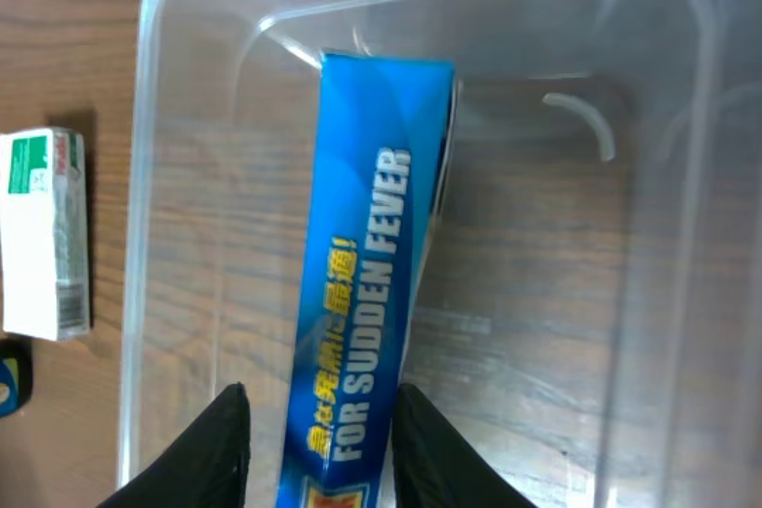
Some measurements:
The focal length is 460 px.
**Question:** Stitching this image onto the right end of a panorama, would the container located at (593, 352) sit nearer the stitch line than the far edge?
**Answer:** no

**Question:** Moving the container located at (593, 352) the least distance sideways to touch a side border, which border, right or left, would it touch?
**Answer:** right

